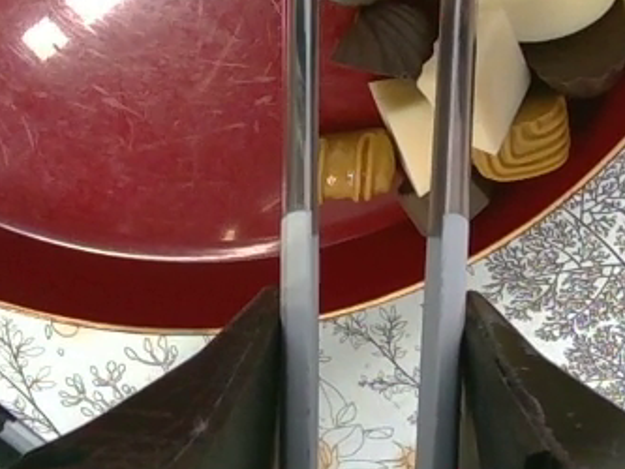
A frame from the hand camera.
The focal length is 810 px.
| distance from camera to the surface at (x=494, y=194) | 9 inches |
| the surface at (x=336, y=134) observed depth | 9 inches |
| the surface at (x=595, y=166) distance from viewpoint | 8 inches |
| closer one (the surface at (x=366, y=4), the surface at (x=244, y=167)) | the surface at (x=366, y=4) |
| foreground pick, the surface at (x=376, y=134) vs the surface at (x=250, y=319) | the surface at (x=250, y=319) |
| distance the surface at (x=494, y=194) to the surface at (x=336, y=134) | 2 inches |
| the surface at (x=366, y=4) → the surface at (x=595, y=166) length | 3 inches |
